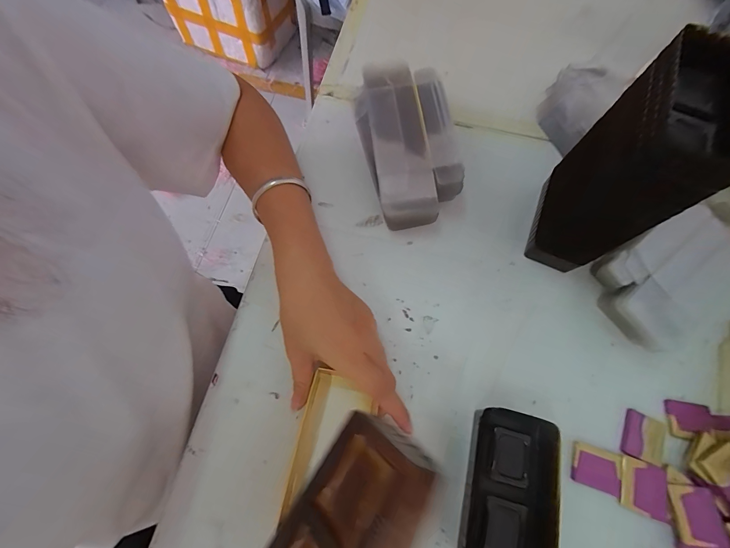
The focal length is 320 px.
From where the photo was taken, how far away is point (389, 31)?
867mm

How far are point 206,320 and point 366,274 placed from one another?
0.563ft

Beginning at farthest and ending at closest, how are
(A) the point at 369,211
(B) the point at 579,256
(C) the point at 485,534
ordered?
1. (A) the point at 369,211
2. (B) the point at 579,256
3. (C) the point at 485,534

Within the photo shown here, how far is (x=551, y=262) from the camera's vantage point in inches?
13.14

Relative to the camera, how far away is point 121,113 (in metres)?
0.204

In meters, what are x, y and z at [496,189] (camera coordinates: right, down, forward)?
(0.151, -0.097, 0.363)

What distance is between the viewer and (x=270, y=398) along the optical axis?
0.929 ft

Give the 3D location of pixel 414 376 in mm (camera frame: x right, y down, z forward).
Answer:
(46, 96, 297)

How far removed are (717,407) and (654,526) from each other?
134 millimetres

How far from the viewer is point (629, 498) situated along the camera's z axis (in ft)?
0.867

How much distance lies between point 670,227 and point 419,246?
9.08 inches

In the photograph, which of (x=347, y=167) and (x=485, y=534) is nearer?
(x=485, y=534)

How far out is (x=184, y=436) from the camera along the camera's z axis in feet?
0.993

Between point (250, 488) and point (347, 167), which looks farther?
point (347, 167)

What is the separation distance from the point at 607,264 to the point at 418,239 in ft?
0.596

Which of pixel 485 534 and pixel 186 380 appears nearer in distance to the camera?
pixel 485 534

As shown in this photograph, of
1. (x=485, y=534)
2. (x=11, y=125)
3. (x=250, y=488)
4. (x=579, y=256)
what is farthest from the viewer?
(x=579, y=256)

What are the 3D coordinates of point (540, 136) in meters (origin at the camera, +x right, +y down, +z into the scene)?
(0.228, -0.179, 0.412)

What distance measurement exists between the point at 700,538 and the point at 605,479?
6.9 centimetres

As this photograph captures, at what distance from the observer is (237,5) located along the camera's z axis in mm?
1238

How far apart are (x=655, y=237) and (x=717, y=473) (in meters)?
0.202

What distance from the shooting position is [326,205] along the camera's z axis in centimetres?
35.7

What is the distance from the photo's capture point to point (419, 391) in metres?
0.293
